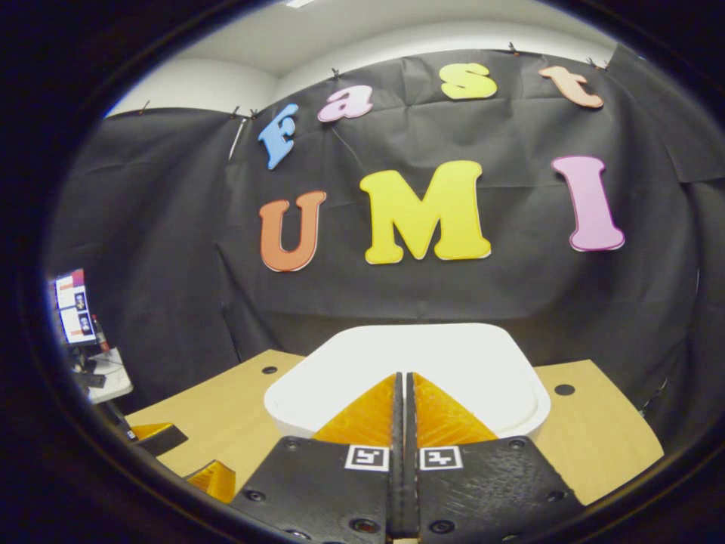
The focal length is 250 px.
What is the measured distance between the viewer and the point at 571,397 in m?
0.32

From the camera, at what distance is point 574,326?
1.431 ft

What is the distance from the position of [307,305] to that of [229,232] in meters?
0.57

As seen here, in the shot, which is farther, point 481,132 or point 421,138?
point 421,138

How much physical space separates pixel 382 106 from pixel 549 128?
55.1 cm

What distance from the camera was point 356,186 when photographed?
709mm

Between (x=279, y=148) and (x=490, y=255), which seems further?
(x=279, y=148)

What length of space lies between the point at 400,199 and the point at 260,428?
30.11 inches

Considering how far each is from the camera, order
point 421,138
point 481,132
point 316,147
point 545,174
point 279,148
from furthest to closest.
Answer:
point 279,148 > point 316,147 > point 421,138 > point 481,132 > point 545,174

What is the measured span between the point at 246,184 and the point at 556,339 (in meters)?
1.34

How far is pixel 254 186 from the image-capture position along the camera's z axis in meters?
0.94

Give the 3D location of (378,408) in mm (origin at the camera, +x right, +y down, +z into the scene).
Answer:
(5, 77, 103)

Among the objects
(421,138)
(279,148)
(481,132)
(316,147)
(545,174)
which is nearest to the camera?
(545,174)

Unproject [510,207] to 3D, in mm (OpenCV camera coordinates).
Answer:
(367, -194, 508)

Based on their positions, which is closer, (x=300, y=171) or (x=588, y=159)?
(x=588, y=159)

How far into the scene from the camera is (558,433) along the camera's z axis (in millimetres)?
236

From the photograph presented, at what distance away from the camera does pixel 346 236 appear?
0.73 m

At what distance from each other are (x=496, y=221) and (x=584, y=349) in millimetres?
493

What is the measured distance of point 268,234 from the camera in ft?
2.92

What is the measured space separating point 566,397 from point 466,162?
735 millimetres

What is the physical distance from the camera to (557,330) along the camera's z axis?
1.514 ft

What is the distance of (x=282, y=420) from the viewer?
0.12 metres

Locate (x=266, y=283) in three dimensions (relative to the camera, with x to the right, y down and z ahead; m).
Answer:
(-0.379, 0.048, 0.898)
